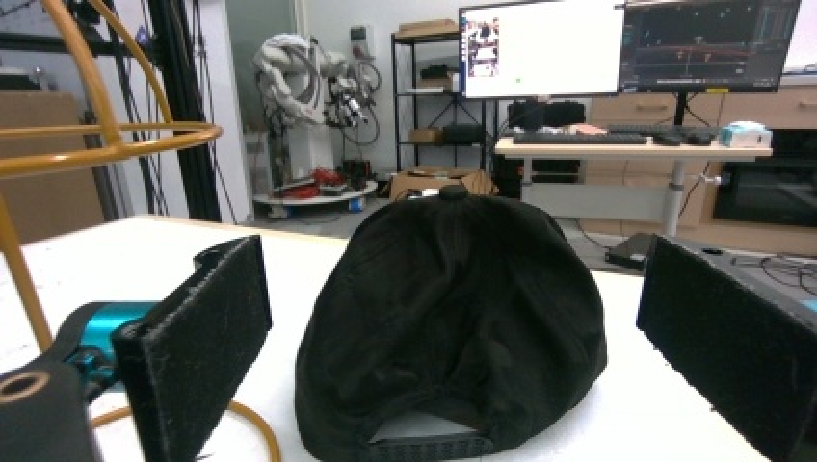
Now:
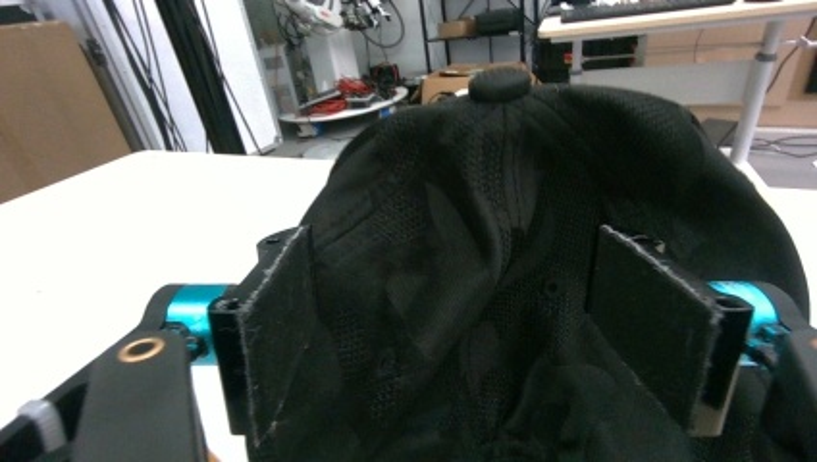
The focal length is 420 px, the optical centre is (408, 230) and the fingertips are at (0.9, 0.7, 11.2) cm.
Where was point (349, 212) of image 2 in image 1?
[373, 248]
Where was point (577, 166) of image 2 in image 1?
[490, 235]
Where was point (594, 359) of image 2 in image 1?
[498, 338]
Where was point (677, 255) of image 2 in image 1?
[541, 284]
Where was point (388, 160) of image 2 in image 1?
[395, 224]
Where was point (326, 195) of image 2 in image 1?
[357, 240]
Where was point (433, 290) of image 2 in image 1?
[415, 288]
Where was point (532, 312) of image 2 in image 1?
[466, 316]
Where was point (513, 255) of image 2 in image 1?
[457, 279]
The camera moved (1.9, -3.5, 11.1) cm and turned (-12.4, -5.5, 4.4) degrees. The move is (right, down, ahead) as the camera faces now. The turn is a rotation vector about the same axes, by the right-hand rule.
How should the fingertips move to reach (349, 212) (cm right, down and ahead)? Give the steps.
Match in image 1: (373, 248)
Lens distortion: small
Without the rotation = (373, 248) rotated by (12.4, 5.5, -4.4) degrees = (411, 158)
Parallax in x = 411 − 349 = 62 px
Pixels from centre = 411 − 408 = 3 px
Depth = (focal length × move right − pixels from centre × move ahead) / parallax = (420 × 1.9 − 3 × 11.1) / 62 = (798 − 33.3) / 62 = 764.7 / 62 = 12.3 cm
Right of the camera = (x − centre x) × depth / focal length = (349 − 408) × 12.3 / 420 = -1.7 cm
Down from the camera = (y − centre y) × depth / focal length = (212 − 230) × 12.3 / 420 = -0.5 cm
Offset = (right, down, depth) − fingertips = (-1.7, -0.5, 12.3) − (0.9, 0.7, 11.2) = (-2.6, -1.2, 1.1) cm
Would the fingertips close on that exact spot? maybe
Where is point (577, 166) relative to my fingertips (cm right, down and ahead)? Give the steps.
Match in image 1: (490, 235)
Lens distortion: small
Without the rotation = (490, 235) rotated by (12.4, 5.5, -4.4) degrees = (532, 134)
Parallax in x = 532 − 577 = -45 px
Pixels from centre = 532 − 408 = 124 px
Depth = (focal length × move right − pixels from centre × move ahead) / parallax = (420 × 1.9 − 124 × 11.1) / (-45) = (798 − 1376.4) / (-45) = -578.4 / (-45) = 12.9 cm
Right of the camera = (x − centre x) × depth / focal length = (577 − 408) × 12.9 / 420 = 5.2 cm
Down from the camera = (y − centre y) × depth / focal length = (166 − 230) × 12.9 / 420 = -2.0 cm
Offset = (right, down, depth) − fingertips = (5.2, -2.0, 12.9) − (0.9, 0.7, 11.2) = (4.3, -2.7, 1.7) cm
Would the fingertips close on that exact spot? no
